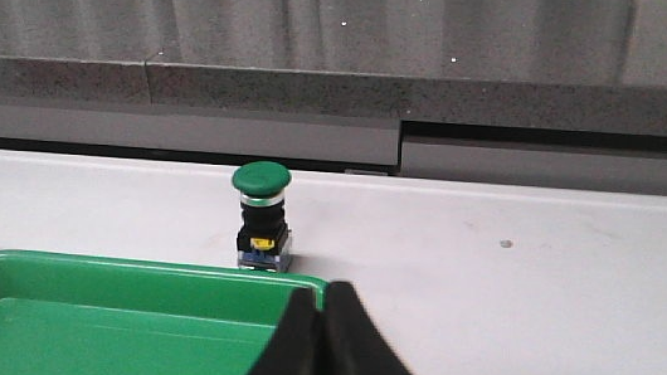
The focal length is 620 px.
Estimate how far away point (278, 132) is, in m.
0.566
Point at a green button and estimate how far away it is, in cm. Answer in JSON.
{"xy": [262, 178], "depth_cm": 39.7}
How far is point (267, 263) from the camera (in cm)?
40.7
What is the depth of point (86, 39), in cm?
61.0
